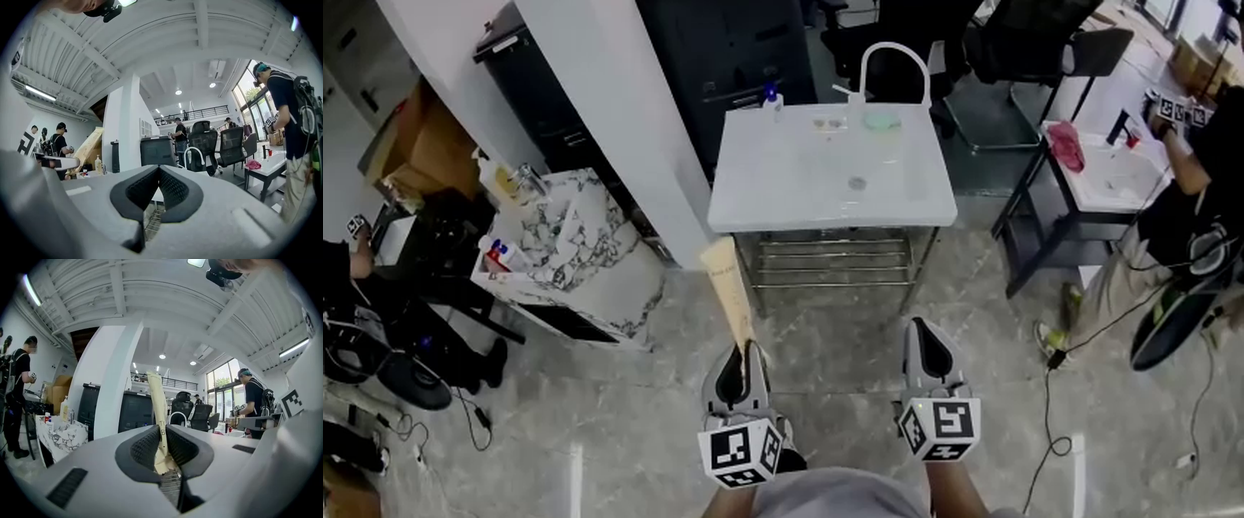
Tell me the distance from the viewpoint to the spot at pixel [218, 421].
1. 8 ft
2. 3 ft
3. 5 ft
Answer:
3. 5 ft
Report the depth value at the spot at pixel [221, 379].
1. 23 ft
2. 15 ft
Answer:
2. 15 ft
Depth to the spot at pixel [231, 401], please.
1. 6 ft
2. 13 ft
3. 54 ft
4. 26 ft
Answer:
2. 13 ft
Which is further into the scene, the cream tube near [157, 403] or the spot at pixel [204, 355]?
1. the cream tube near [157, 403]
2. the spot at pixel [204, 355]
Answer:
2. the spot at pixel [204, 355]
Tell me the distance from the camera to the spot at pixel [226, 408].
1. 10 ft
2. 14 ft
Answer:
2. 14 ft
Tell me how far into the scene the spot at pixel [102, 345] sits, measured from the camera.
1. 2 ft
2. 1 ft
3. 4 ft
4. 3 ft
Answer:
3. 4 ft
